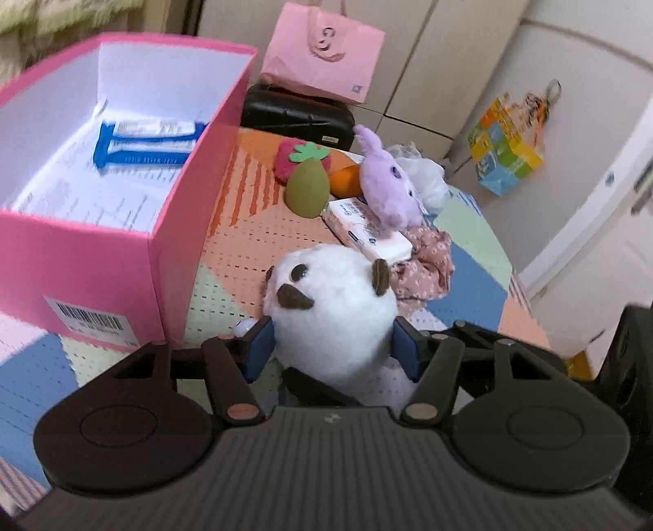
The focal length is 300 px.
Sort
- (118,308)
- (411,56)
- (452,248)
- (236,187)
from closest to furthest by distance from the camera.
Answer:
1. (118,308)
2. (236,187)
3. (452,248)
4. (411,56)

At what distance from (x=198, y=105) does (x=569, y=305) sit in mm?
1219

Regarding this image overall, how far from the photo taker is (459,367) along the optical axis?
3.15 inches

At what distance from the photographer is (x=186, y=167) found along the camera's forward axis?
0.105 m

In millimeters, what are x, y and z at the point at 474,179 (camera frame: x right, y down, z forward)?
(544, -273, 1028)

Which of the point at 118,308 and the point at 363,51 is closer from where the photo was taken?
the point at 118,308

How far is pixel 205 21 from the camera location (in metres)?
0.687

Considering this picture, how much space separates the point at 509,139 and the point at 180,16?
1.211 meters

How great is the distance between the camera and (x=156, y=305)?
104 mm

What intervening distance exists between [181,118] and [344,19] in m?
0.692

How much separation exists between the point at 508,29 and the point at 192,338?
1309mm

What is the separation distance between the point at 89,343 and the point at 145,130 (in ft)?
0.720

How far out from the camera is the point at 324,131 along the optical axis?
82.3 cm

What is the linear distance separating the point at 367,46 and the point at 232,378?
0.939 metres

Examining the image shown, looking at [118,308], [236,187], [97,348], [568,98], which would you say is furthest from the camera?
[568,98]

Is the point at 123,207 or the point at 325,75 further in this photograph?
the point at 325,75

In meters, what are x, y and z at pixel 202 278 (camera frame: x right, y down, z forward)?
(-0.090, 0.019, 0.202)

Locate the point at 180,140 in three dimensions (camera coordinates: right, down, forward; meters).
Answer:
(-0.150, -0.112, 0.266)

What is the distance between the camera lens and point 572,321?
0.933 metres

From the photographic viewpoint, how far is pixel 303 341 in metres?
0.136

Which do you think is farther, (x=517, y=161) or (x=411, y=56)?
(x=411, y=56)

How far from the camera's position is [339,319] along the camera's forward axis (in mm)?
131

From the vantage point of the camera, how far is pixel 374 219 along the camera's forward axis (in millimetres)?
271
